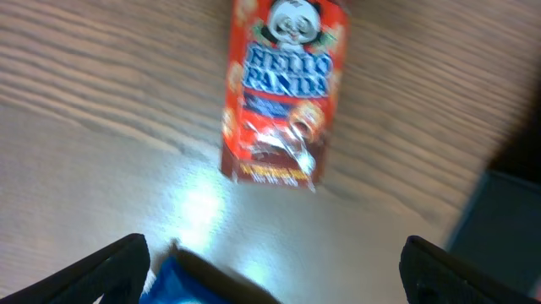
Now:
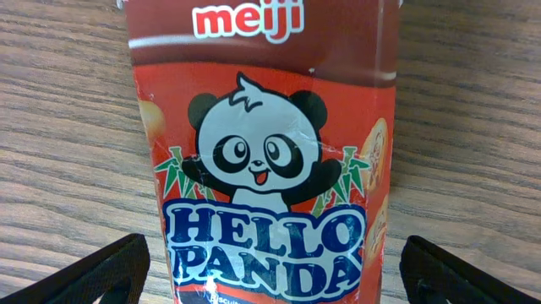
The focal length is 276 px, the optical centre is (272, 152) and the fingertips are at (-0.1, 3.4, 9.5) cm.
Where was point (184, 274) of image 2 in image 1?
[250, 83]
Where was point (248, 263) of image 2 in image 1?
[280, 81]
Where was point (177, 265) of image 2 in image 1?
[249, 78]
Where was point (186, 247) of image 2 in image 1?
[254, 69]
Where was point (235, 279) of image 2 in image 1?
[272, 90]
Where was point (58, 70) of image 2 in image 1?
out of view
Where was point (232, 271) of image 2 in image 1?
[271, 86]
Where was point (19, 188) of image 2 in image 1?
[124, 56]
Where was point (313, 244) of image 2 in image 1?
[312, 69]
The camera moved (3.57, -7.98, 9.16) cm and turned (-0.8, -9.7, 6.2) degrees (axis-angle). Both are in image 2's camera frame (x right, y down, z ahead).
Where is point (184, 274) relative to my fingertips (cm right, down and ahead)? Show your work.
In image 1: (250, 83)
Lens distortion: small
With the camera's turn undone = (250, 83) rotated by (0.8, 9.7, -6.2) degrees = (289, 79)
Disparity in y = 79 - 274 = -195 px
Pixels from centre = 79 - 152 = -73 px
Depth = (focal length · move down - pixels from centre · move ahead) / disparity = (276 · (-7.98) - (-73) · 9.16) / (-195) = (-2202.48 - (-668.68)) / (-195) = -1533.8 / (-195) = 7.9 cm
Right of the camera = (x - centre x) · depth / focal length = (184 - 272) · 7.9 / 276 = -2.5 cm
Down from the camera = (y - centre y) · depth / focal length = (274 - 152) · 7.9 / 276 = 3.5 cm
From the fingertips = (right, down, depth) - fingertips = (-2.5, 3.5, 7.9) - (-0.1, 3.4, 9.5) = (-2.4, 0.1, -1.6) cm
Would closing now pinch that exact spot? maybe
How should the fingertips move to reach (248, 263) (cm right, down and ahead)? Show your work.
In image 1: (280, 81)
Lens distortion: small
With the camera's turn undone = (280, 81) rotated by (0.8, 9.7, -6.2) degrees = (319, 73)
Disparity in y = 73 - 263 = -190 px
Pixels from centre = 73 - 152 = -79 px
Depth = (focal length · move down - pixels from centre · move ahead) / disparity = (276 · (-7.98) - (-79) · 9.16) / (-190) = (-2202.48 - (-723.64)) / (-190) = -1478.84 / (-190) = 7.8 cm
Right of the camera = (x - centre x) · depth / focal length = (248 - 272) · 7.8 / 276 = -0.7 cm
Down from the camera = (y - centre y) · depth / focal length = (263 - 152) · 7.8 / 276 = 3.1 cm
From the fingertips = (right, down, depth) - fingertips = (-0.7, 3.1, 7.8) - (-0.1, 3.4, 9.5) = (-0.6, -0.3, -1.7) cm
Would closing now pinch that exact spot? yes
